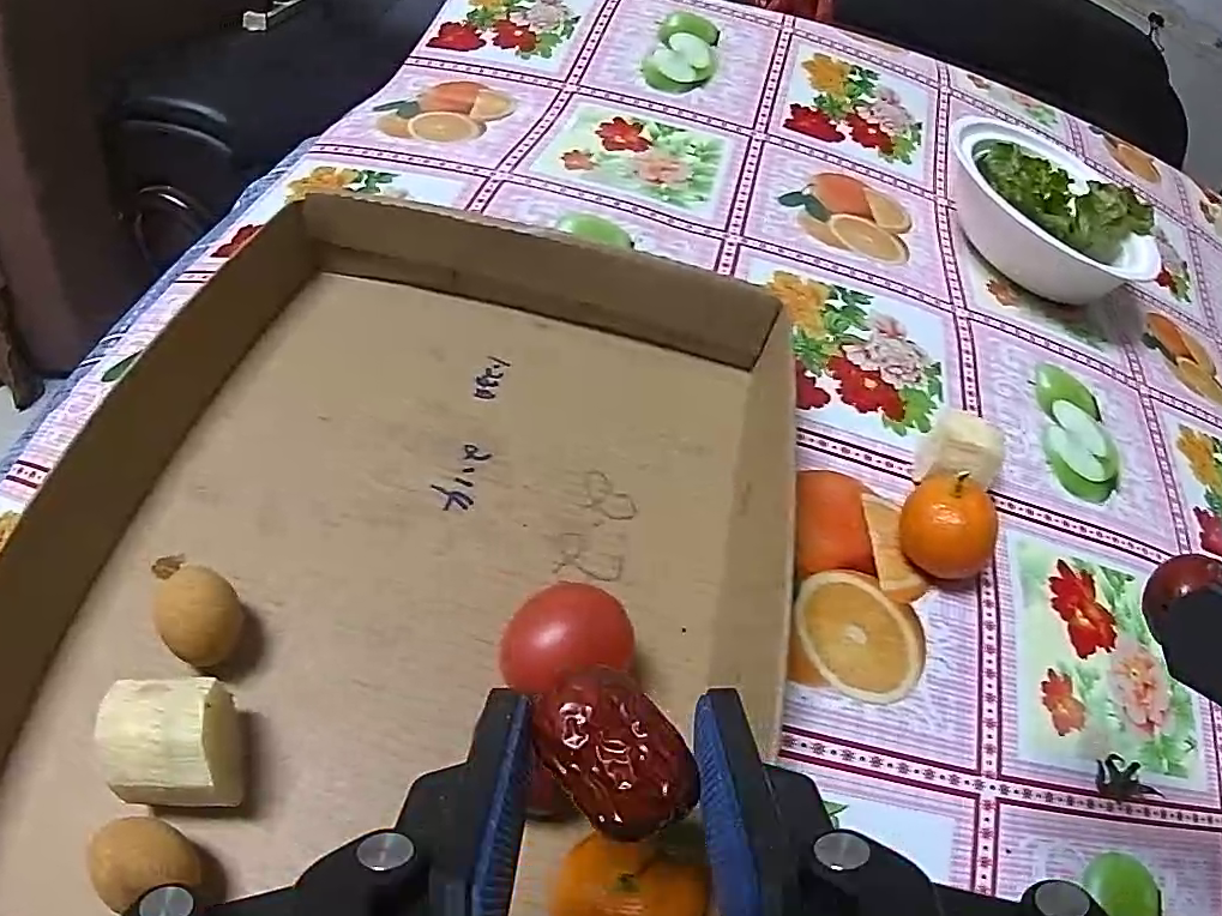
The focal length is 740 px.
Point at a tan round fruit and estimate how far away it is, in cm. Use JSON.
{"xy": [138, 856], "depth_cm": 13.2}
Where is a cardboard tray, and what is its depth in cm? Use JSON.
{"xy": [290, 429], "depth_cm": 24.0}
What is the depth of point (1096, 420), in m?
0.31
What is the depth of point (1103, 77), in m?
1.08
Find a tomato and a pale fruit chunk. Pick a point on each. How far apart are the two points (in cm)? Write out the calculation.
Tomato: at (564, 630), depth: about 17.9 cm
Pale fruit chunk: at (164, 737), depth: about 14.6 cm
Offset in the image plane: about 9.6 cm
Depth offset = 17.9 - 14.6 = 3.3 cm
Total distance = sqrt(offset in the image plane^2 + depth offset^2) = sqrt(9.6^2 + 3.3^2) = 10.2 cm
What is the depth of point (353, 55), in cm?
116.2
